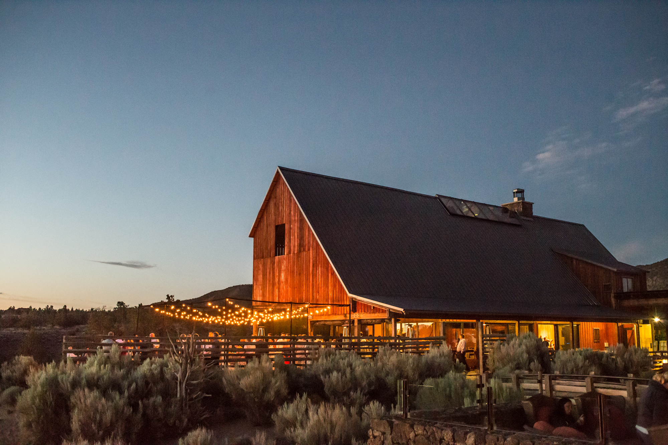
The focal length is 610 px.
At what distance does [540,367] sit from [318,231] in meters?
10.8

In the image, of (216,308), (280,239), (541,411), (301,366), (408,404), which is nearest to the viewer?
(541,411)

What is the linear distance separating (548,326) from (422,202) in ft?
28.5

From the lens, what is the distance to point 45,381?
13.5 meters

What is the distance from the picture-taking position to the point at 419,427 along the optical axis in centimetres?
873

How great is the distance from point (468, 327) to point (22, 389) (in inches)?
657

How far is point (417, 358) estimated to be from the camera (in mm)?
17141

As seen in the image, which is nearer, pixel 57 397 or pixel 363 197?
pixel 57 397

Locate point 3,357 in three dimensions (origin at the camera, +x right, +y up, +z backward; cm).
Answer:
(-2065, -842, -3809)

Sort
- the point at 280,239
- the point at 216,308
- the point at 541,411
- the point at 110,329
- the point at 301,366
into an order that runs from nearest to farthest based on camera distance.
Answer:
the point at 541,411 < the point at 301,366 < the point at 216,308 < the point at 280,239 < the point at 110,329

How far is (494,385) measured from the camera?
1257 centimetres

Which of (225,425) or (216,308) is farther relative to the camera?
(216,308)

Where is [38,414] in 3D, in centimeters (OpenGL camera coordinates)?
(-630, -410, -1300)

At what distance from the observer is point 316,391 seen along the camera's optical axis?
51.6 ft

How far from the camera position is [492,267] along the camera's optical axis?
29.4 m

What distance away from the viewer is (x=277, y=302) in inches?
856

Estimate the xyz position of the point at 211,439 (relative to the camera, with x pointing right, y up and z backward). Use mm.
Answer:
(-2530, -4487, -12609)

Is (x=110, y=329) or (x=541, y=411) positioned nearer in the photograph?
(x=541, y=411)

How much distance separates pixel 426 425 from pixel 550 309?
20594mm

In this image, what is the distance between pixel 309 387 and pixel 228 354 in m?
3.48

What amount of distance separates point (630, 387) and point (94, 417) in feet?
33.7

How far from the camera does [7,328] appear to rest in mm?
54594

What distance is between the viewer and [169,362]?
15.1 meters
